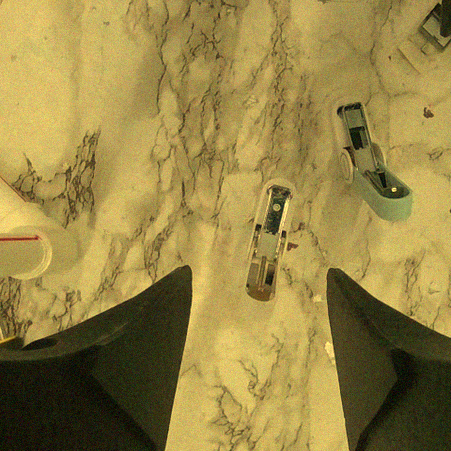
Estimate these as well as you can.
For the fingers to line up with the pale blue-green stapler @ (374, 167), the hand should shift 7.9 cm right.
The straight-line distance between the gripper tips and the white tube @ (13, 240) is 15.0 cm.
